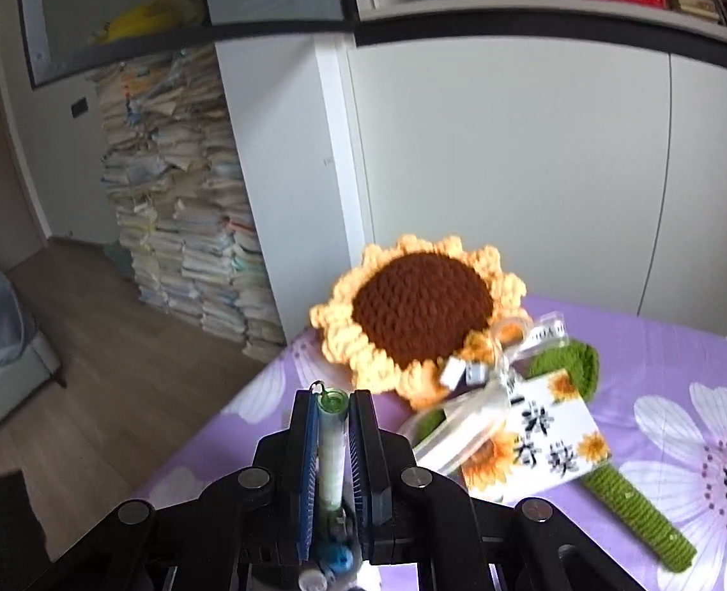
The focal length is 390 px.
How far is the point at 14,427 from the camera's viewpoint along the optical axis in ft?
3.057

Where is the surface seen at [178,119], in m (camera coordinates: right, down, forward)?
(-0.478, -0.468, 0.883)

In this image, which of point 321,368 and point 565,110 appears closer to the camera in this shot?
point 321,368

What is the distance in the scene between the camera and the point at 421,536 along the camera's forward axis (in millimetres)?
66

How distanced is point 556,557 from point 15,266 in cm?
399.0

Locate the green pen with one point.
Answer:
(333, 452)

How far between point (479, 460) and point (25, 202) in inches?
157.72

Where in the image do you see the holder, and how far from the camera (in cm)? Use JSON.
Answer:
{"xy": [310, 584], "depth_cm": 11.2}

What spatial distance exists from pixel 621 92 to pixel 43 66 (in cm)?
67.7

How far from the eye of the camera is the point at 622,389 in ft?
0.987

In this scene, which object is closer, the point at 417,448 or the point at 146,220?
the point at 417,448

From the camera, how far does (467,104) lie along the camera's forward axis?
1.766ft

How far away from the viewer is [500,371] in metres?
0.281

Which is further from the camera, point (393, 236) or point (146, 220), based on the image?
point (146, 220)

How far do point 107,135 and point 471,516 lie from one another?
1.487m

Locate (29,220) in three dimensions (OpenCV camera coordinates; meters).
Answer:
(-3.040, -0.708, 2.609)

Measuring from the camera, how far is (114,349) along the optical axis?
51.29 inches

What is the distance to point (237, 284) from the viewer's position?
1.102m

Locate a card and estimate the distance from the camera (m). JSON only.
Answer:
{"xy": [540, 439], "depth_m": 0.247}

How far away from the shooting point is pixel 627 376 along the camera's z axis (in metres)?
0.312
